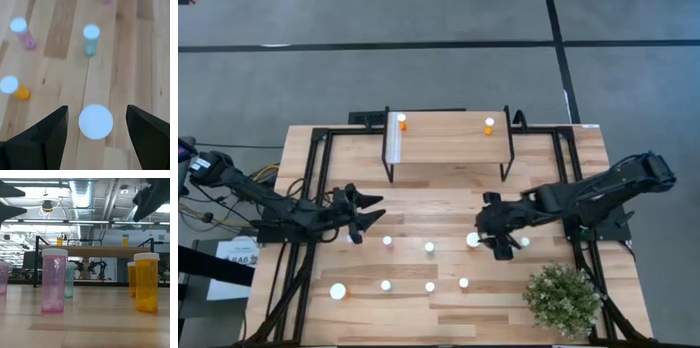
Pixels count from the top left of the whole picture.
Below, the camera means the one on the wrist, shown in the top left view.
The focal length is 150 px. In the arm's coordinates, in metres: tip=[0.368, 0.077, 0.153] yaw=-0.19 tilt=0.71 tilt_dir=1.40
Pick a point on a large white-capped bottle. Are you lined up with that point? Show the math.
Large white-capped bottle: at (95, 121)
Spot straight below the gripper: (92, 124)
Gap right in the picture: about 0.003 m
Gap up in the picture: about 0.004 m
Picture right, in the arm's axes = (cos(yaw), sin(yaw)) = (cos(-0.19), sin(-0.19)) = (0.982, -0.189)
Picture up, in the arm's axes = (-sin(yaw), cos(yaw)) = (0.189, 0.982)
Move = gap right * picture right + gap up * picture up = 0.003 * (0.982, -0.189) + 0.004 * (0.189, 0.982) = (0.004, 0.003) m
Goal = tip + move = (0.368, 0.077) + (0.004, 0.003) = (0.372, 0.080) m
Distance to move = sqrt(0.004^2 + 0.003^2) = 0.005 m
Lined up (within 0.02 m)? 0.005 < 0.02, so yes
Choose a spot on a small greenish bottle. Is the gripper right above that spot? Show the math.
Small greenish bottle: at (91, 39)
Spot straight below the gripper: (92, 124)
Gap right in the picture: about -0.001 m
Gap up in the picture: about 0.130 m
Picture right, in the arm's axes = (cos(yaw), sin(yaw)) = (cos(-0.19), sin(-0.19)) = (0.982, -0.189)
Picture up, in the arm's axes = (-sin(yaw), cos(yaw)) = (0.189, 0.982)
Move = gap right * picture right + gap up * picture up = -0.001 * (0.982, -0.189) + 0.130 * (0.189, 0.982) = (0.024, 0.128) m
Goal = tip + move = (0.368, 0.077) + (0.024, 0.128) = (0.392, 0.205) m
Distance to move = sqrt(0.024^2 + 0.128^2) = 0.130 m
Lined up (within 0.02 m)? 0.130 >= 0.02, so no
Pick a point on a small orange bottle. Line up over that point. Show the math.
Small orange bottle: at (13, 88)
Spot straight below the gripper: (92, 124)
Gap right in the picture: about -0.110 m
Gap up in the picture: about 0.048 m
Picture right, in the arm's axes = (cos(yaw), sin(yaw)) = (cos(-0.19), sin(-0.19)) = (0.982, -0.189)
Picture up, in the arm's axes = (-sin(yaw), cos(yaw)) = (0.189, 0.982)
Move = gap right * picture right + gap up * picture up = -0.110 * (0.982, -0.189) + 0.048 * (0.189, 0.982) = (-0.099, 0.068) m
Goal = tip + move = (0.368, 0.077) + (-0.099, 0.068) = (0.269, 0.145) m
Distance to move = sqrt((-0.099)^2 + 0.068^2) = 0.120 m
Lined up to begin with (within 0.02 m)? 0.120 >= 0.02, so no
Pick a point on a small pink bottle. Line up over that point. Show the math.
Small pink bottle: at (22, 32)
Spot straight below the gripper: (92, 124)
Gap right in the picture: about -0.111 m
Gap up in the picture: about 0.143 m
Picture right, in the arm's axes = (cos(yaw), sin(yaw)) = (cos(-0.19), sin(-0.19)) = (0.982, -0.189)
Picture up, in the arm's axes = (-sin(yaw), cos(yaw)) = (0.189, 0.982)
Move = gap right * picture right + gap up * picture up = -0.111 * (0.982, -0.189) + 0.143 * (0.189, 0.982) = (-0.082, 0.161) m
Goal = tip + move = (0.368, 0.077) + (-0.082, 0.161) = (0.286, 0.238) m
Distance to move = sqrt((-0.082)^2 + 0.161^2) = 0.181 m
Lined up to begin with (within 0.02 m)? 0.181 >= 0.02, so no
